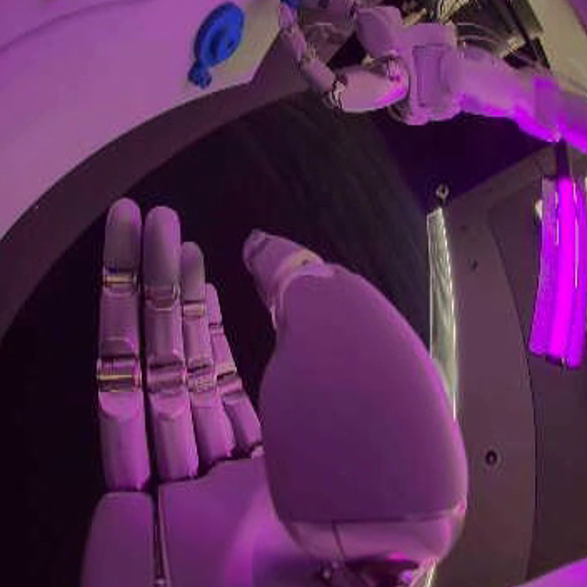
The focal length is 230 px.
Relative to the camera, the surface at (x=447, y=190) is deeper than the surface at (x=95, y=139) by 2.199 m.
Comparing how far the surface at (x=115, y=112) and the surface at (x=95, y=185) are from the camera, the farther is the surface at (x=95, y=185).
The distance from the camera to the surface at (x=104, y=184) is 0.184 m.
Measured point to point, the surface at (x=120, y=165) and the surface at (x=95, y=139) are 0.075 m apart.
